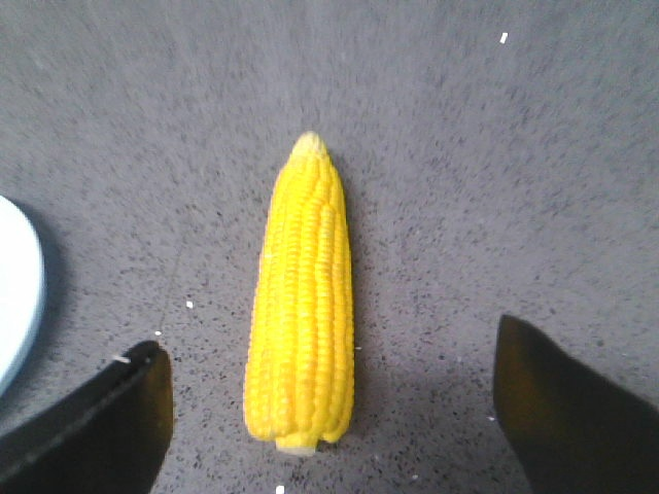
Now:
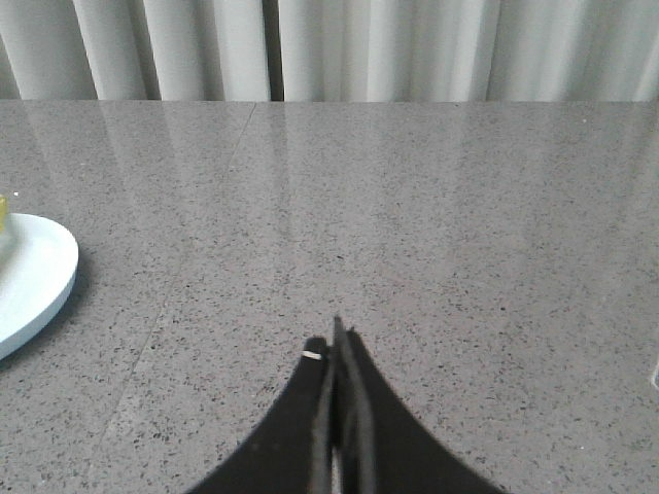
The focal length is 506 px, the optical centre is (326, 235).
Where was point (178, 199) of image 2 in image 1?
[166, 131]
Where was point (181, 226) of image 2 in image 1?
[174, 186]
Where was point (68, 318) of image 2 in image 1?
[46, 350]
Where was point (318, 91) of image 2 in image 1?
out of view
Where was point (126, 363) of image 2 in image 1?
hidden
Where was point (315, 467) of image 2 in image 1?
on the gripper
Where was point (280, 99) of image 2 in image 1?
out of view
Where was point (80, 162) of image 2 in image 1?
[34, 60]
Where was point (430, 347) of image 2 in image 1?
hidden
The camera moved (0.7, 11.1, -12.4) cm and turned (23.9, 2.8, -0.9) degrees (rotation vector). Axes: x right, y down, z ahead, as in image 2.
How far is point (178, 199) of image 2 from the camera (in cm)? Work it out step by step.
In image 1: (166, 131)
Lens distortion: small
With the camera's turn undone = (166, 131) rotated by (-23.9, -2.8, 0.9) degrees = (138, 342)
Parallax in y = 342 − 199 = 143 px
Pixels from centre = 342 − 235 = 107 px
Depth = (focal length × move down − pixels from centre × move ahead) / parallax = (506 × 11.1 − 107 × (-12.4)) / 143 = (5616.6 − (-1326.8)) / 143 = 6943.4 / 143 = 48.6 cm
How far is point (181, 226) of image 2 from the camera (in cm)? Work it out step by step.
In image 1: (174, 186)
Lens distortion: small
With the camera's turn undone = (174, 186) rotated by (-23.9, -2.8, 0.9) degrees = (137, 401)
Parallax in y = 401 − 226 = 175 px
Pixels from centre = 401 − 235 = 166 px
Depth = (focal length × move down − pixels from centre × move ahead) / parallax = (506 × 11.1 − 166 × (-12.4)) / 175 = (5616.6 − (-2058.4)) / 175 = 7675 / 175 = 43.9 cm
